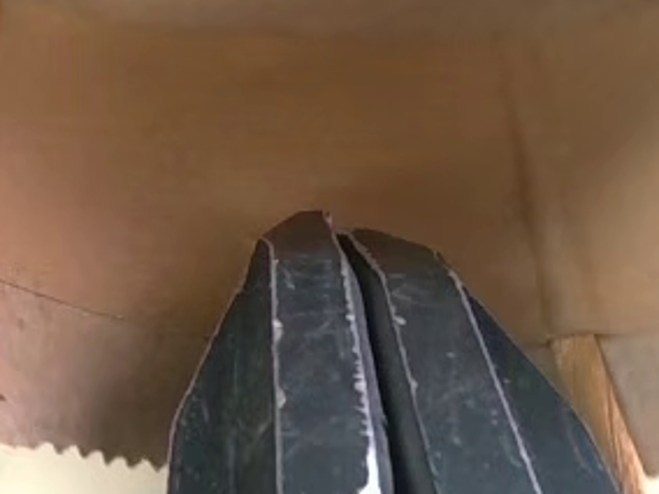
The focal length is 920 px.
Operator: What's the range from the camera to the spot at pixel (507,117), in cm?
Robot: 11.0
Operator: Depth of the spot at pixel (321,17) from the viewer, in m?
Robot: 0.113
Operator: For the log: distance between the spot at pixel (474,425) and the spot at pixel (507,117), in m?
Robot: 0.054
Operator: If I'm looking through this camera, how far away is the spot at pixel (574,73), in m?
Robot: 0.111
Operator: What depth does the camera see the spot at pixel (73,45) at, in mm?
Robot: 111
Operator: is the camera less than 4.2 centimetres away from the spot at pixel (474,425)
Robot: no
